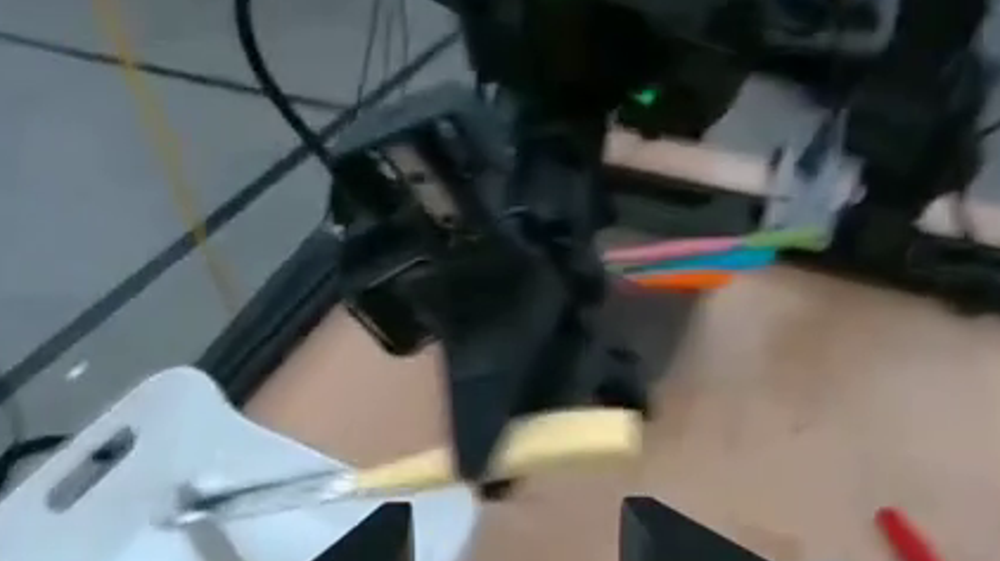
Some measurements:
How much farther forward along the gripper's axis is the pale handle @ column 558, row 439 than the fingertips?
12.0 cm

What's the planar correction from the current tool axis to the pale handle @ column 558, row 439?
Right by 2.6 cm, down by 3.9 cm

